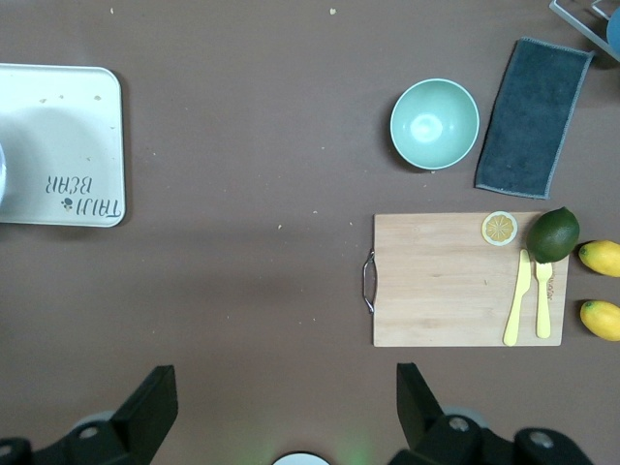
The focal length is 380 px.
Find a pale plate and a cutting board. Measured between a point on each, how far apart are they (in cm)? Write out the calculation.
Pale plate: at (61, 111), depth ≈ 63.1 cm
Cutting board: at (444, 293), depth ≈ 64.3 cm
Gap in the image plane ≈ 72.3 cm
Depth gap = 64.3 − 63.1 = 1.2 cm
Straight-line distance = √(gap in the image plane² + depth gap²) = √(72.3² + 1.2²) = 72.3 cm
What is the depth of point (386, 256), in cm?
63.7
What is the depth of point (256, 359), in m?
0.690
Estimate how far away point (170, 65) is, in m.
0.614
